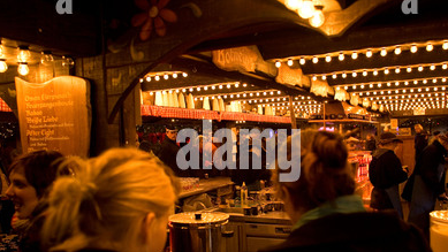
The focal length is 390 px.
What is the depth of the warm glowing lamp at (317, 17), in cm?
325.6
